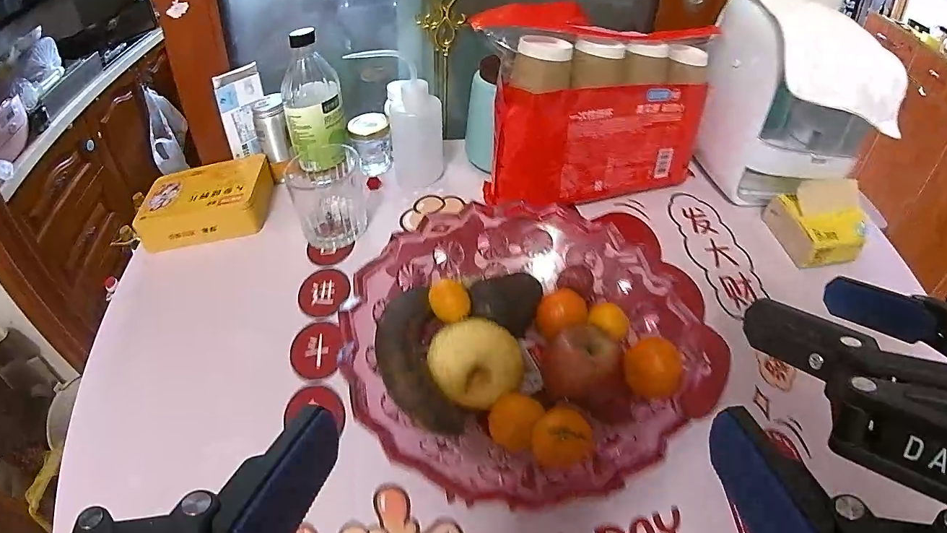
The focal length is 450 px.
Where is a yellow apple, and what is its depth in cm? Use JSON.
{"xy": [474, 365], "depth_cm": 30.7}
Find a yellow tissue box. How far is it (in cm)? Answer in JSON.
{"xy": [817, 220], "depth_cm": 47.6}
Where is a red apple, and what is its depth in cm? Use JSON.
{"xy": [586, 365], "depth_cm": 31.1}
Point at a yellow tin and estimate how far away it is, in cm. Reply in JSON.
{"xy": [207, 202], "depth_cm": 41.7}
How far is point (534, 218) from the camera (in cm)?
41.0
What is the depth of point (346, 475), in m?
0.297
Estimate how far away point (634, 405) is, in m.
0.319
